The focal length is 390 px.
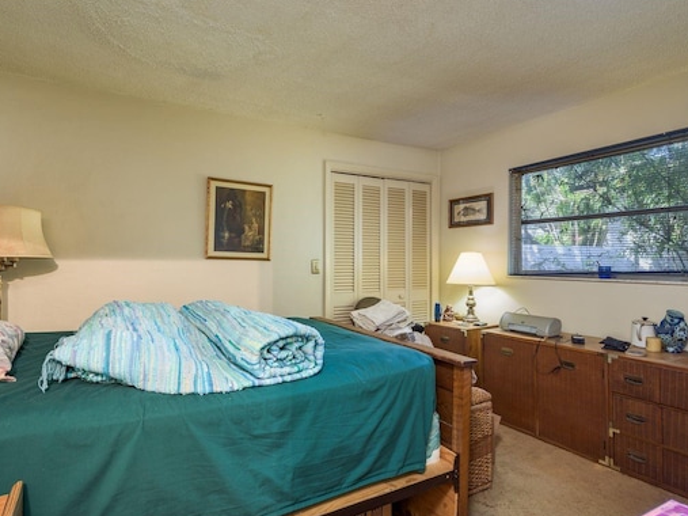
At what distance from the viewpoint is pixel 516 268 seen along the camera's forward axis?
337 centimetres

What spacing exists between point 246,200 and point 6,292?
1635mm

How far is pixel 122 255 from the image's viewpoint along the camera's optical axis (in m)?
2.66

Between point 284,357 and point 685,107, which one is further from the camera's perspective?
point 685,107

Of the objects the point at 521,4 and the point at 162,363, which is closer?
the point at 162,363

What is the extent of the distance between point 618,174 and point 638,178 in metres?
0.13

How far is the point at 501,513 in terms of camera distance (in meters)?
1.90

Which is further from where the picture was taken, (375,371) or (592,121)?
(592,121)

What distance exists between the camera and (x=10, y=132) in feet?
7.71

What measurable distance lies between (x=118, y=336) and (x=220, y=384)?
396 mm

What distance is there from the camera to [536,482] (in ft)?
7.14

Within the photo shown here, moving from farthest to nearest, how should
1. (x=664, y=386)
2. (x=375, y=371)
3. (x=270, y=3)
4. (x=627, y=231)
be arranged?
(x=627, y=231) > (x=664, y=386) > (x=270, y=3) > (x=375, y=371)

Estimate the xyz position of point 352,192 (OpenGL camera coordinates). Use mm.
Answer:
(71, 607, -3571)

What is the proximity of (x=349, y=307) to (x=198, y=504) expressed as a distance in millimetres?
2478

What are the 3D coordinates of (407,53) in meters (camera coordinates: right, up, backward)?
(0.35, 1.14, -2.16)

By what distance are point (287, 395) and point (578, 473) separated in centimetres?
202

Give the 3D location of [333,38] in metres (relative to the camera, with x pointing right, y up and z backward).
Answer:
(-0.06, 1.14, -2.02)

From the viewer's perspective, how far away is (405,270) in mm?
3854

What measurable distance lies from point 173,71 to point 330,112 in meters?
1.15

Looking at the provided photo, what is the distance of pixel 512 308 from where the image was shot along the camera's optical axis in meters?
3.32

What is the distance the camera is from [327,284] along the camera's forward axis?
342 cm

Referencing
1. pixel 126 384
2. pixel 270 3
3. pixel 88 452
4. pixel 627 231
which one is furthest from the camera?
pixel 627 231

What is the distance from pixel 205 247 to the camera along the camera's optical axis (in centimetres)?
292
